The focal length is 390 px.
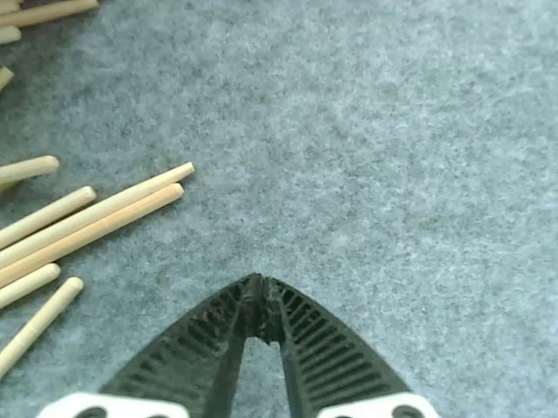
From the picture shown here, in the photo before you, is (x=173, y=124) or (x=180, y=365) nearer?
(x=180, y=365)

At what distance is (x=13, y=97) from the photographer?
15.0 cm

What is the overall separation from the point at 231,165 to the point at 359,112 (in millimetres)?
52

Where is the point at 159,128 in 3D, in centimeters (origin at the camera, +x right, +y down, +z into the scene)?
(-4.9, -3.0, 14.8)

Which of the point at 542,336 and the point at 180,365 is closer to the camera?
the point at 180,365

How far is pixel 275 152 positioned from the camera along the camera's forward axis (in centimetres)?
14.6

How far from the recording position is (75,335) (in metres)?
0.135

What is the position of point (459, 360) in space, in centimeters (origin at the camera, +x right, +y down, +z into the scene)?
(5.7, 5.1, 13.3)

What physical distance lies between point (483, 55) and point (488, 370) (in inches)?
4.53

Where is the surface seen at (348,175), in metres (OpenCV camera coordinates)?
(0.022, -0.012, 0.144)

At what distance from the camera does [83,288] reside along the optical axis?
138 mm

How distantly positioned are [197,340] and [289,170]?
7.4 centimetres

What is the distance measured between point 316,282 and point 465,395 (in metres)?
0.061

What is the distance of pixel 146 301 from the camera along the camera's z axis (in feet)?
0.449

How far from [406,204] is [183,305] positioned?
0.087m

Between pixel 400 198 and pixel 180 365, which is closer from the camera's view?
pixel 180 365

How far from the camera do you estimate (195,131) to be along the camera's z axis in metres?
0.147

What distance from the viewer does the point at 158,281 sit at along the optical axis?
0.138 m

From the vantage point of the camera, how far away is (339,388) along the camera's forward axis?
0.246 feet

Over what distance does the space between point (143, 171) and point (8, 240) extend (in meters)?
0.052

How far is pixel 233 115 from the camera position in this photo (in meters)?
0.148
